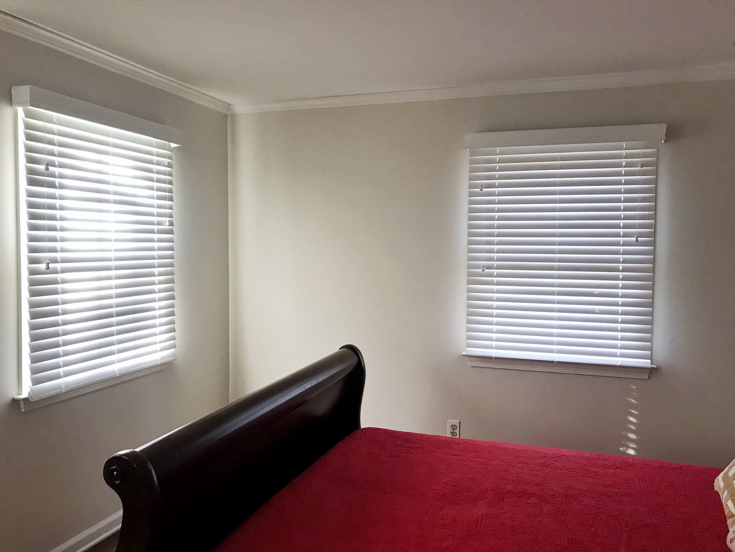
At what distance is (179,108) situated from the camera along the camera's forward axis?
134 inches

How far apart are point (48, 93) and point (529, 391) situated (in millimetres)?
3018

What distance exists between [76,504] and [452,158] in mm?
2843

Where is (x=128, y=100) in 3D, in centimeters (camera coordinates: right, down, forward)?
(-133, -97, 300)

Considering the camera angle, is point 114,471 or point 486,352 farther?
point 486,352

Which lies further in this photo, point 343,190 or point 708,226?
point 343,190

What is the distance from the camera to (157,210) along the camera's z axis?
3.19 metres

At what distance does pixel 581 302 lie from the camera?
10.4 feet

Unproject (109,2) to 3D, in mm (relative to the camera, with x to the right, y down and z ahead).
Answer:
(-1046, -1108, 2182)

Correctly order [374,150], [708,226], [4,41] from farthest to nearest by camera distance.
1. [374,150]
2. [708,226]
3. [4,41]

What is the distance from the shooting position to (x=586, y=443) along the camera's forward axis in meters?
3.21

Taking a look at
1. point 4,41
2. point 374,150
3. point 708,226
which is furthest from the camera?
point 374,150

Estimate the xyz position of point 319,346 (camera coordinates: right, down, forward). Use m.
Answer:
(-0.34, 0.49, 3.77)

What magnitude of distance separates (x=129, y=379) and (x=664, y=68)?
342 centimetres

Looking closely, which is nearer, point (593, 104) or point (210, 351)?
point (593, 104)

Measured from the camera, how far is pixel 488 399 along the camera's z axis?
339 centimetres

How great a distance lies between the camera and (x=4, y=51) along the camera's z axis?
234 centimetres

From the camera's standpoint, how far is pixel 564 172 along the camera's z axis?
3.18m

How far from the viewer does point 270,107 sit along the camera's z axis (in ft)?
12.4

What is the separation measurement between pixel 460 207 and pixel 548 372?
115 cm

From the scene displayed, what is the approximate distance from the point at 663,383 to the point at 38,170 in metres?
3.44

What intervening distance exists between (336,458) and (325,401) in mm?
277

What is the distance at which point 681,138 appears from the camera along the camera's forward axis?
3.01 meters
